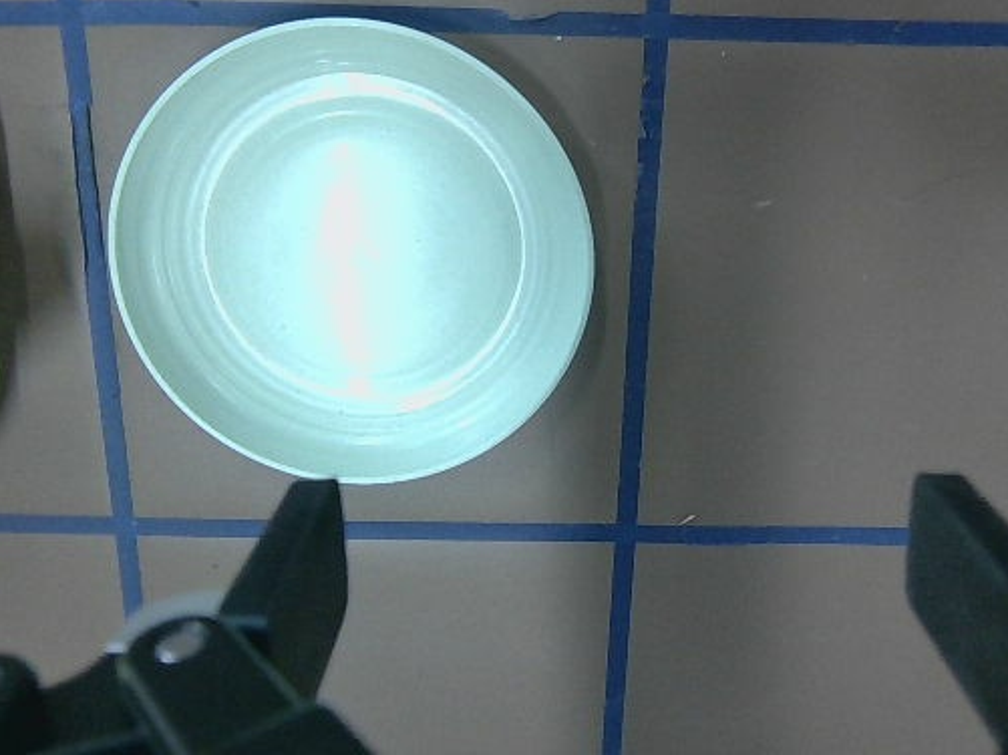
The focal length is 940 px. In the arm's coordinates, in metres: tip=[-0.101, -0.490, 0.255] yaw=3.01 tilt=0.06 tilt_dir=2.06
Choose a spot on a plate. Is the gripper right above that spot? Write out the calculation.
Plate: pixel (351, 250)
Where the gripper would land: (575, 216)
Error right in the picture: about -0.097 m
Error up in the picture: about -0.016 m
Picture right, in the arm's axes = (cos(yaw), sin(yaw)) = (cos(3.01), sin(3.01)) = (-0.991, 0.131)
Picture up, in the arm's axes = (-sin(yaw), cos(yaw)) = (-0.131, -0.991)
Move = error right * picture right + error up * picture up = -0.097 * (-0.991, 0.131) + (-0.016) * (-0.131, -0.991) = (0.098, 0.003) m
New position = tip + move = (-0.101, -0.490) + (0.098, 0.003) = (-0.003, -0.487) m
Distance to move = sqrt(0.098^2 + 0.003^2) = 0.098 m
Lined up (within 0.02 m)? 0.098 >= 0.02, so no
